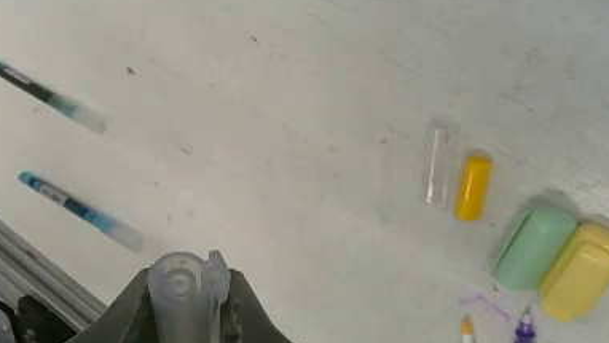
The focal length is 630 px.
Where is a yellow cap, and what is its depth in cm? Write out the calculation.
Pixel: (475, 176)
Edges: (466, 221), (479, 155)
Apparent size = sqrt((479 - 466)^2 + (221 - 155)^2) = 67 px
Physical size: about 3.3 cm
Distance = focal length * physical size / apparent size = 630 * 3.3 / 67 = 31.0 cm
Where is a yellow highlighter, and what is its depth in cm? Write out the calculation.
Pixel: (595, 254)
Edges: (558, 255), (604, 289)
Apparent size = sqrt((604 - 558)^2 + (289 - 255)^2) = 57 px
Physical size: about 2.4 cm
Distance = focal length * physical size / apparent size = 630 * 2.4 / 57 = 26.5 cm
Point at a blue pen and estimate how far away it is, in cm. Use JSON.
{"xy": [110, 227], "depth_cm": 49.2}
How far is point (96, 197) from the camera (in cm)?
49.7
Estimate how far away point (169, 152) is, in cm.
43.1
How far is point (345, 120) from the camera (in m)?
0.341
